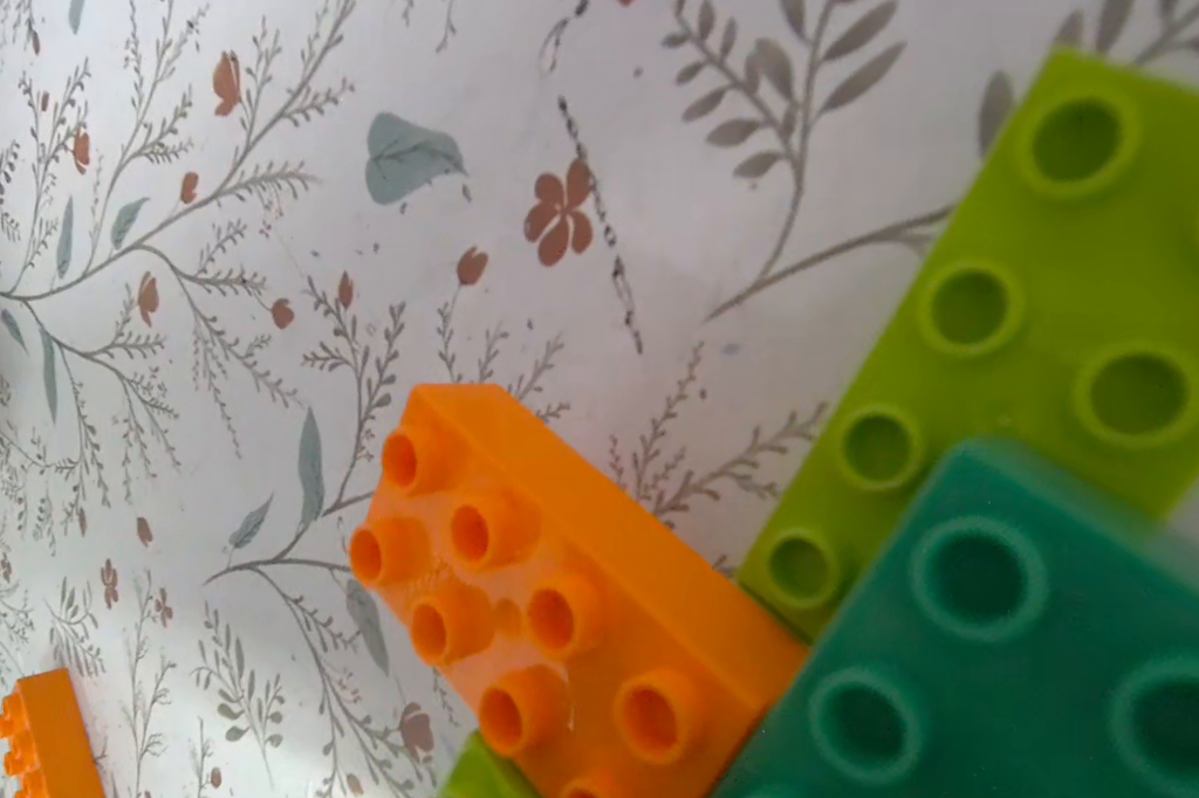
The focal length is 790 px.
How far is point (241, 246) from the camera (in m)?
0.219
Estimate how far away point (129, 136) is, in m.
0.263
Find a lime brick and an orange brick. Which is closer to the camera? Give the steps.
Lime brick: at (1165, 234), depth ≈ 6.6 cm
Orange brick: at (618, 664), depth ≈ 8.7 cm
Compare the depths: 6.6 < 8.7
Closer: lime brick
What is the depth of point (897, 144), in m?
0.105
